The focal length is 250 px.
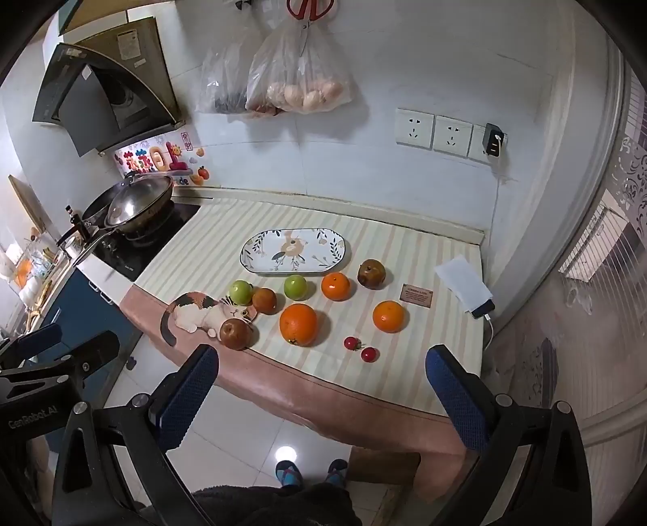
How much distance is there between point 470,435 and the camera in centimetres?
6.7

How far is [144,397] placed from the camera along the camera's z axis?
0.225 ft

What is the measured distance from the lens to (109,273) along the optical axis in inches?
27.97

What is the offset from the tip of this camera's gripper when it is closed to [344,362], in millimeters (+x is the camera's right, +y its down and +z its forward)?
(43, 133, 336)

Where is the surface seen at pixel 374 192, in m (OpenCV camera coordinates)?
(0.148, -0.230, 0.669)

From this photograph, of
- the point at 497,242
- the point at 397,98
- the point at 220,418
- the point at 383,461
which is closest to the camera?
the point at 397,98

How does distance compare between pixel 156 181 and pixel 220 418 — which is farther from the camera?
pixel 220 418

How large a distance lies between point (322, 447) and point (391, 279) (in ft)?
2.935

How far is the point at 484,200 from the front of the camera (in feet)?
1.750

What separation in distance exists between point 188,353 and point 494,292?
786mm

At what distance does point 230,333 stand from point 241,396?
0.196 metres

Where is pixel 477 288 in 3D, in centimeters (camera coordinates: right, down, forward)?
(37.5, 3.2, 51.9)

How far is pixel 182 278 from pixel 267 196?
394 millimetres

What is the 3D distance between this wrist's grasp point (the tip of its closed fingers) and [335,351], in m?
0.373

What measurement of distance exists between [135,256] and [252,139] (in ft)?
1.971

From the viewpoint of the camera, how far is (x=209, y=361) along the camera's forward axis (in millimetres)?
104

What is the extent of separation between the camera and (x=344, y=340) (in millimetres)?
482

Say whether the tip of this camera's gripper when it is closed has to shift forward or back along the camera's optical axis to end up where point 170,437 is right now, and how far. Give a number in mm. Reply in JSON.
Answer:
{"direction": "back", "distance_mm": 65}

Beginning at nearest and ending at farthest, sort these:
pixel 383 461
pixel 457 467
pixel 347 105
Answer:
pixel 457 467 < pixel 347 105 < pixel 383 461

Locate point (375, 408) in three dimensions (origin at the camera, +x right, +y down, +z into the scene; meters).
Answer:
(0.097, 0.240, 0.400)

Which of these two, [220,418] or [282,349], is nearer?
[282,349]

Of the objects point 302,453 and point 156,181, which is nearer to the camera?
point 156,181

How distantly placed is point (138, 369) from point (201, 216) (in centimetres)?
120.8

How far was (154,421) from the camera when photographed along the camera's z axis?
61 mm

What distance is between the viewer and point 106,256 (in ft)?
2.549

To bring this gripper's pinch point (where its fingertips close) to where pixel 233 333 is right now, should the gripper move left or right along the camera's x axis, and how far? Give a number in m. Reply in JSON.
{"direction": "left", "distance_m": 0.176}

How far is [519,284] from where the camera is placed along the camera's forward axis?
50.2 cm
